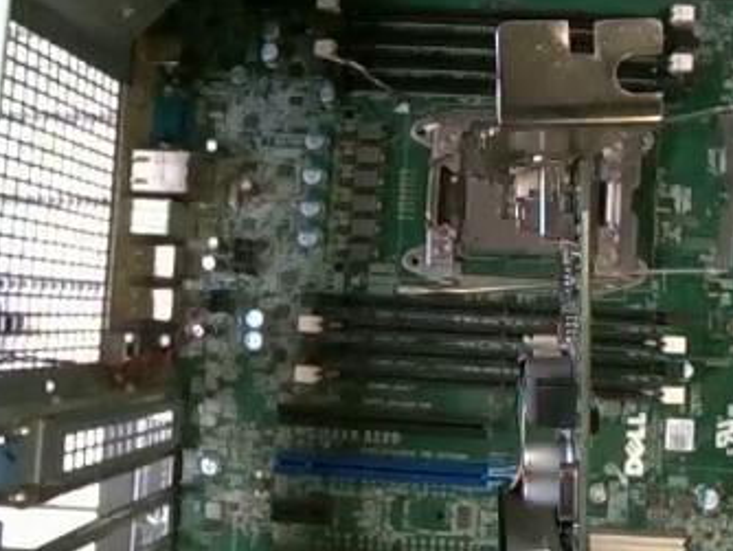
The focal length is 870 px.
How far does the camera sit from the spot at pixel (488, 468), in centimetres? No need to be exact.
around 35 cm
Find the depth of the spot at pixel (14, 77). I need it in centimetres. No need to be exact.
around 27 cm
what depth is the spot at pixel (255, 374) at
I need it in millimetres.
around 378 mm
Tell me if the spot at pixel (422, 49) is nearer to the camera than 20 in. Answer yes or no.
yes
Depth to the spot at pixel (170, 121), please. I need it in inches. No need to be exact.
around 15 in
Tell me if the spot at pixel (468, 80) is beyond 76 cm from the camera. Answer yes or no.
no
